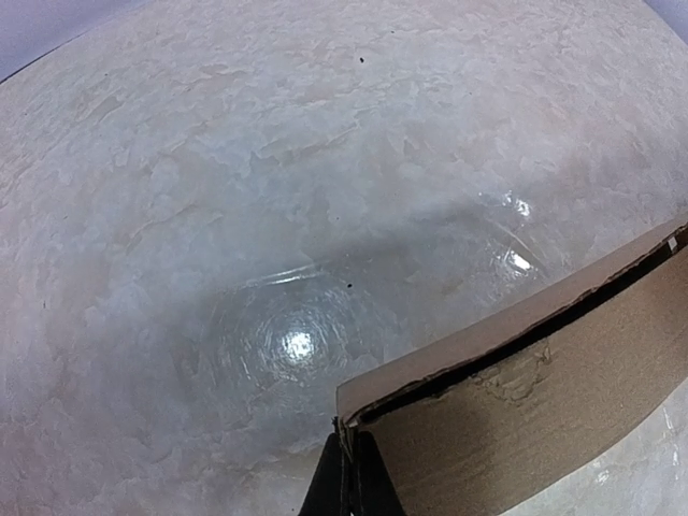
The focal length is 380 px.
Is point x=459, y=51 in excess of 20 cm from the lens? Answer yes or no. Yes.
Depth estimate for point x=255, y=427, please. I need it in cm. That's 19.6 cm.
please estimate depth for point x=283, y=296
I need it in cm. Maybe 22.4 cm.
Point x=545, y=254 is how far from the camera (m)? That's 0.229 m.
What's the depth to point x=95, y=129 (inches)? Looks like 11.1 in.
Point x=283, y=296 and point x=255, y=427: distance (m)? I'd say 0.079 m.
